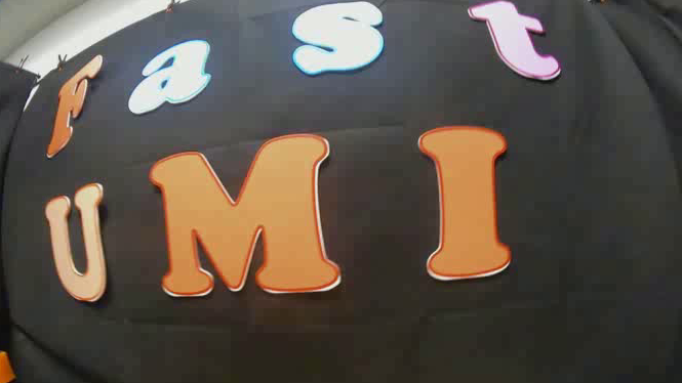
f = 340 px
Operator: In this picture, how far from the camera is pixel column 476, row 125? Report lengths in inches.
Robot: 21.6 inches
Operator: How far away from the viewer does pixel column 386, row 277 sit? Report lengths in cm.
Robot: 53.4 centimetres
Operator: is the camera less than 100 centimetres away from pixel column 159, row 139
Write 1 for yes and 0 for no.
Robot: 1
